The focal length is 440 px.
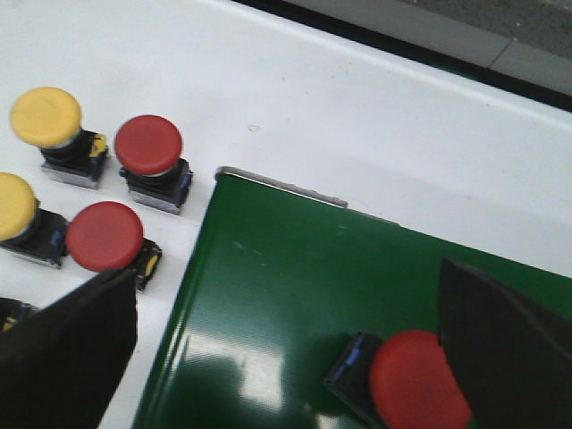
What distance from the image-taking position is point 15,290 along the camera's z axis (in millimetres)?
281

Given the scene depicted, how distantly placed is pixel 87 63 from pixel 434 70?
11.58 inches

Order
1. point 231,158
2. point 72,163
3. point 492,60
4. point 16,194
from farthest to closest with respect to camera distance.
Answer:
1. point 492,60
2. point 231,158
3. point 72,163
4. point 16,194

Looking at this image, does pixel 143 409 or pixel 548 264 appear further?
pixel 548 264

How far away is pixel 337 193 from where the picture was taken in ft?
1.106

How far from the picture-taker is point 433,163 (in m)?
0.360

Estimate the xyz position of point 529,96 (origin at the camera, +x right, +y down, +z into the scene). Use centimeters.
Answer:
(22.1, -8.9, 40.3)

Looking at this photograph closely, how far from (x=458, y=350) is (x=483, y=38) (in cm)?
32.9

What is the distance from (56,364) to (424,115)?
0.353 metres

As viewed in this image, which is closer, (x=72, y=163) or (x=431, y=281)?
(x=431, y=281)

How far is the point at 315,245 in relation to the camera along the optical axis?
0.250m

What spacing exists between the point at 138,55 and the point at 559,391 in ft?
1.183

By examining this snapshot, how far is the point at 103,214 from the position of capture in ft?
0.762

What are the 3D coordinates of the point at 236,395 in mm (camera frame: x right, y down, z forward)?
(-25, 98, 216)

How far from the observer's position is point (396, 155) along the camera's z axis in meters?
0.358

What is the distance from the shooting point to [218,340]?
0.734 feet

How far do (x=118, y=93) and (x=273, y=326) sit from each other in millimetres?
223

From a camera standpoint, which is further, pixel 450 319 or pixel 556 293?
pixel 556 293

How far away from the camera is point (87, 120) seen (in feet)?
1.082

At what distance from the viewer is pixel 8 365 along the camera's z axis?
6.5 cm

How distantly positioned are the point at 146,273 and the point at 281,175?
126 millimetres

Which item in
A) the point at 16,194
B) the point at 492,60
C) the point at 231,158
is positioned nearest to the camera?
the point at 16,194

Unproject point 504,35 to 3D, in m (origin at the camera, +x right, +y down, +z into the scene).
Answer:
(0.172, -0.126, 0.350)
